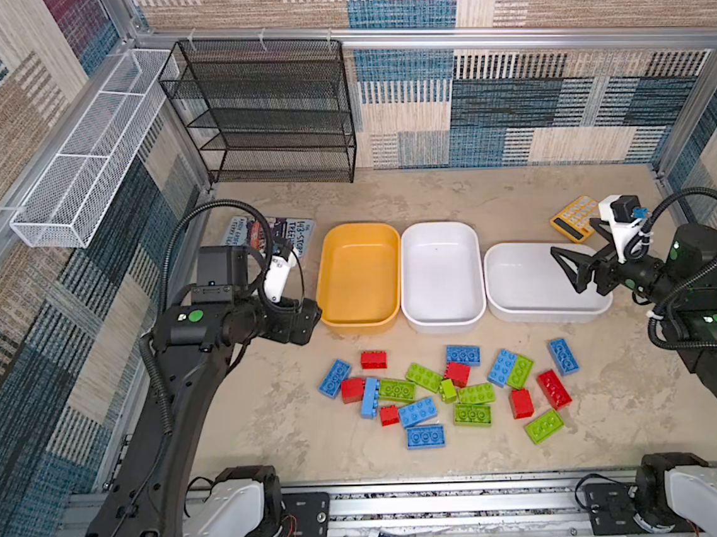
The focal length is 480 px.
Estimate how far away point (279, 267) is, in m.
0.712
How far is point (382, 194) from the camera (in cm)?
119.4
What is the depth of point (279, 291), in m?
0.693
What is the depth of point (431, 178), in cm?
122.4
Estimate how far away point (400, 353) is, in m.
0.915
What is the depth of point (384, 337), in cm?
95.3
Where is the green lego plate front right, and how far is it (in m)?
(546, 425), 0.830 m
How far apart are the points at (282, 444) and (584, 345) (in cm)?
57.9
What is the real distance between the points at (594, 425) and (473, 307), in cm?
30.2
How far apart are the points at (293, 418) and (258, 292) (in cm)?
30.2
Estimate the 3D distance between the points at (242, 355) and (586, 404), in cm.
59.9
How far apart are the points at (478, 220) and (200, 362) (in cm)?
74.1
